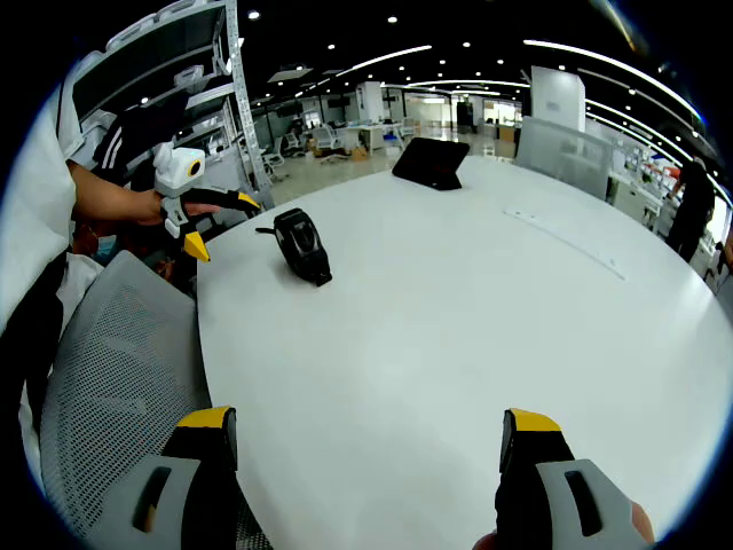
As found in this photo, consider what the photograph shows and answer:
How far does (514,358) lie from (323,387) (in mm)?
182

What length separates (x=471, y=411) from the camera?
0.553ft

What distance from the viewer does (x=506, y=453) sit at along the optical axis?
0.074 meters

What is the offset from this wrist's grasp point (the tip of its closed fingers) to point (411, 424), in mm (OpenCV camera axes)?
(29, 43, 43)

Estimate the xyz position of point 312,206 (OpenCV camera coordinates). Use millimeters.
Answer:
(-133, -193, 522)

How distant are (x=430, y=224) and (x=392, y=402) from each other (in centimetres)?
31.3

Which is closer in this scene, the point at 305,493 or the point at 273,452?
the point at 305,493

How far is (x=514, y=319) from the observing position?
23.1 cm

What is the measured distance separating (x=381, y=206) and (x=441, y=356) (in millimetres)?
354

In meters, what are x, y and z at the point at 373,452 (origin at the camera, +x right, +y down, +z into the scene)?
(0.003, 0.122, 0.155)

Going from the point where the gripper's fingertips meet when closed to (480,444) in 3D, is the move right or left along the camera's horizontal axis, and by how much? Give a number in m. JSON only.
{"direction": "right", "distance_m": 0.081}

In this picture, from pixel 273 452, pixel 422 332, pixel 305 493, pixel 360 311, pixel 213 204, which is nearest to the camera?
pixel 305 493

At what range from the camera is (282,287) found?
31.7 cm

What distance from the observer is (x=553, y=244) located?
32.9 centimetres

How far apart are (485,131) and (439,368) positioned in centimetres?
644.1

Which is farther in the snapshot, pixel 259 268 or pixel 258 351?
pixel 259 268

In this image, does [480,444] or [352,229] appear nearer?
[480,444]

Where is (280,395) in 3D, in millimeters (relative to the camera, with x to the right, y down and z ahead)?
(-82, 96, 197)

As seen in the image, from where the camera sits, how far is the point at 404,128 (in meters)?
4.322

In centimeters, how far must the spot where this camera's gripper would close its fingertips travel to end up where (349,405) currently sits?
7.3

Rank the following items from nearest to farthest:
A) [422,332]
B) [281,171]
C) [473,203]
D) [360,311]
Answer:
[422,332], [360,311], [473,203], [281,171]

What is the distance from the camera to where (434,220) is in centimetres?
41.0

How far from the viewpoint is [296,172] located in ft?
12.226

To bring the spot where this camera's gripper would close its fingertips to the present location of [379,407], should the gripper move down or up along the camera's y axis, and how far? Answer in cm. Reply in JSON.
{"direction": "down", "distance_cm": 3.3}

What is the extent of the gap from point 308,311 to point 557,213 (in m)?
0.563

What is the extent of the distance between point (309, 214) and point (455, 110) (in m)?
6.257

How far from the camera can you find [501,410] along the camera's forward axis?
0.536 feet
